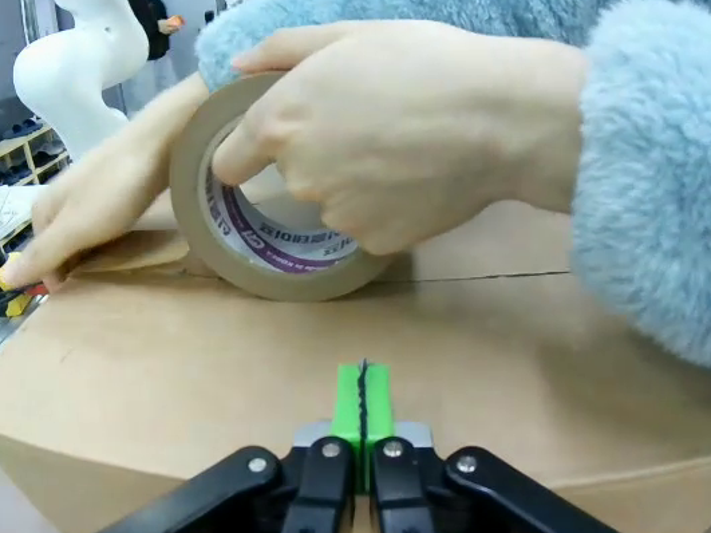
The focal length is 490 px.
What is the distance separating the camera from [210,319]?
0.216 m

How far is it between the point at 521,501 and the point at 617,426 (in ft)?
0.278

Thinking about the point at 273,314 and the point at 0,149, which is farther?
the point at 0,149

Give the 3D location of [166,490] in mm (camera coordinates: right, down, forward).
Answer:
(-67, 81, 149)

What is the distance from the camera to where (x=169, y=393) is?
0.175 metres

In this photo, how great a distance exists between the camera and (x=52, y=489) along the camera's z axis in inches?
6.62

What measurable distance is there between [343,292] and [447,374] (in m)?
0.067

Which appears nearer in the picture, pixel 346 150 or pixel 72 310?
pixel 346 150

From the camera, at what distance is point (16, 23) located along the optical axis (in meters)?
2.461

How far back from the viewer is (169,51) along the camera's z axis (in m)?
3.278

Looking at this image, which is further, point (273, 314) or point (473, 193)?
point (273, 314)

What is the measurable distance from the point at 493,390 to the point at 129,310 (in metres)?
0.176

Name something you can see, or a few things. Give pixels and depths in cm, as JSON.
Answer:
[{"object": "roll", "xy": [268, 220], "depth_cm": 24.7}]

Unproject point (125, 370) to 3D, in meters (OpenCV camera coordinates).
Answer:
(-0.099, 0.045, 0.186)

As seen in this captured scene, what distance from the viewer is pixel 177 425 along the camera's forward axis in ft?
0.530

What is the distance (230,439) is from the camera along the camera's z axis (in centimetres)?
15.7

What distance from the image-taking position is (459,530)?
0.100 metres

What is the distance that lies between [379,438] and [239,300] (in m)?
0.135
